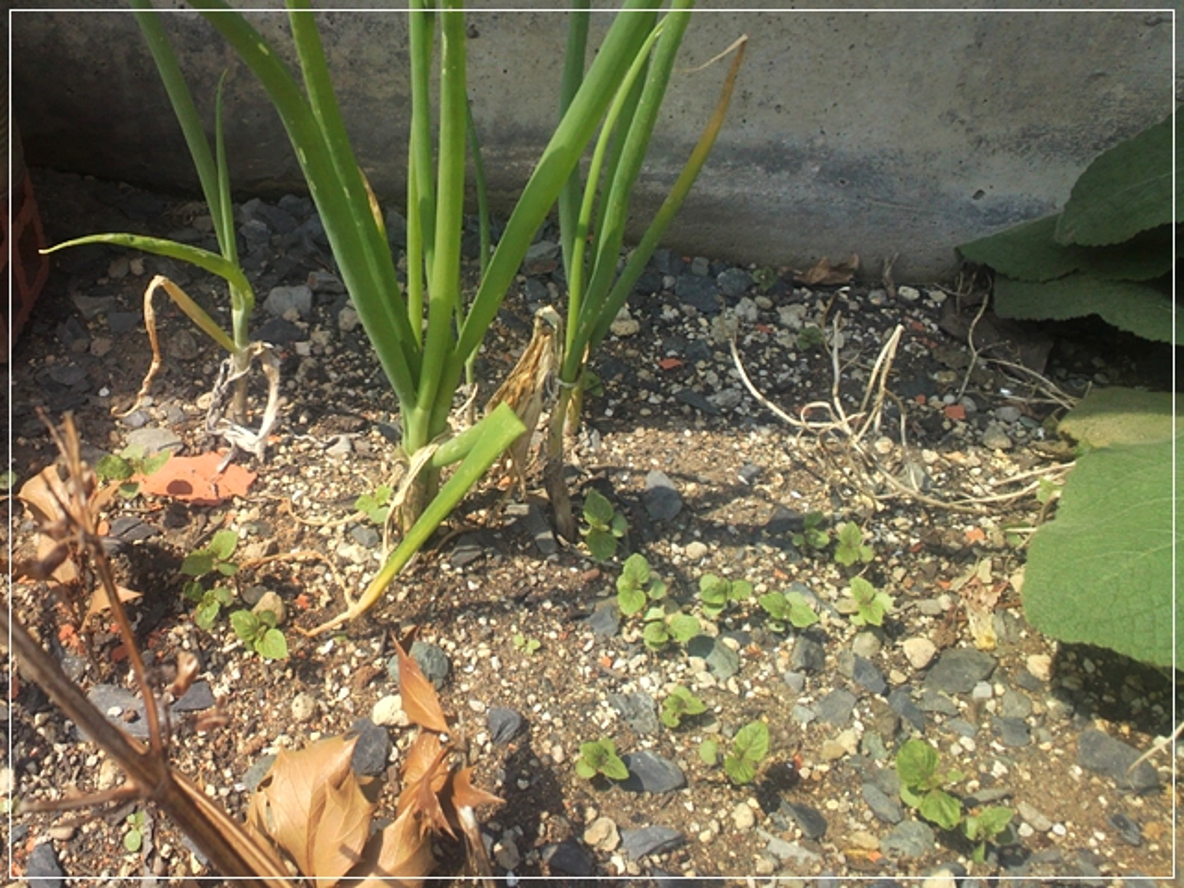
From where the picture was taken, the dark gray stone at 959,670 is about 669mm away.
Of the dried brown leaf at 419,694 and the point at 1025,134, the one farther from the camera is the point at 1025,134.
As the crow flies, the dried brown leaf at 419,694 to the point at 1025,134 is 436mm.
